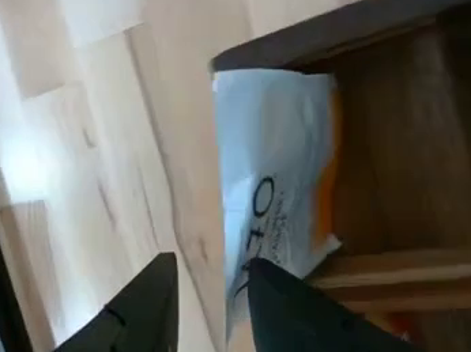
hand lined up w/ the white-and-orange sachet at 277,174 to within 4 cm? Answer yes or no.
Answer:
Yes.
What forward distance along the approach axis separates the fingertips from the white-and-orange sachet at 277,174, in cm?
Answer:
2 cm or so.
